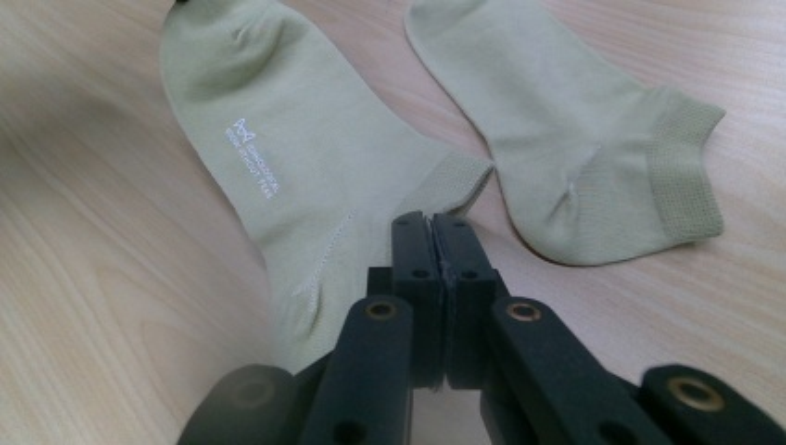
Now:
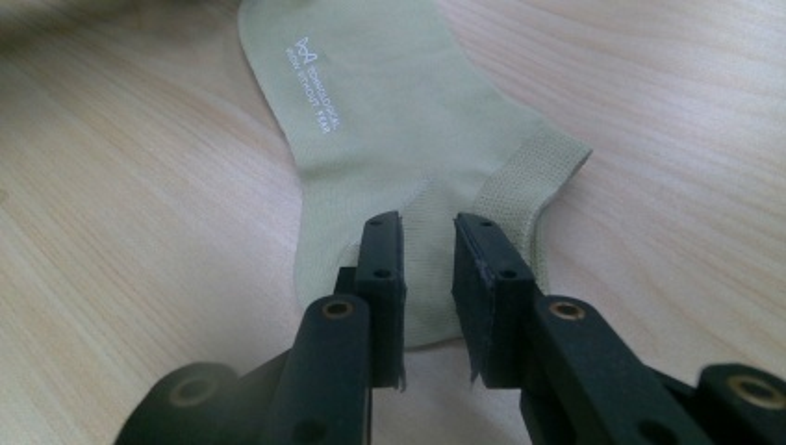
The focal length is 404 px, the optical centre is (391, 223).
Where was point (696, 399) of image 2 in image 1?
on the gripper
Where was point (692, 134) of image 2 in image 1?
out of view
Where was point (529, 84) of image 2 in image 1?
[656, 63]
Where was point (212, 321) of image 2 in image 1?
hidden
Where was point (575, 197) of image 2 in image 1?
[714, 145]
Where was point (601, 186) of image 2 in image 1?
[735, 135]
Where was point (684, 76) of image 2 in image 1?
out of view
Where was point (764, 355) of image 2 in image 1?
out of view
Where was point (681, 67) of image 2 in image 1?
out of view
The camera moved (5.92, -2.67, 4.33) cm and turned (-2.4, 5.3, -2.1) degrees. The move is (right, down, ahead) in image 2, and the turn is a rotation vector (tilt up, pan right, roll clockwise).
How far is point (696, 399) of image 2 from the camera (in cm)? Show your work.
In image 1: it moves with the camera, so can't triangulate
Depth ≈ 5.9 cm
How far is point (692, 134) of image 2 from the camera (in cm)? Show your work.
In image 1: out of view, so can't triangulate
Depth ≈ 14.6 cm
